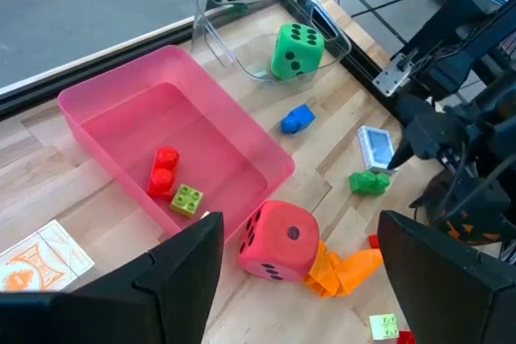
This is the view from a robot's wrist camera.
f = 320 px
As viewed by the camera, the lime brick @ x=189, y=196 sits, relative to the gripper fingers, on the left.
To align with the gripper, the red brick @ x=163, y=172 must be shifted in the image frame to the right.
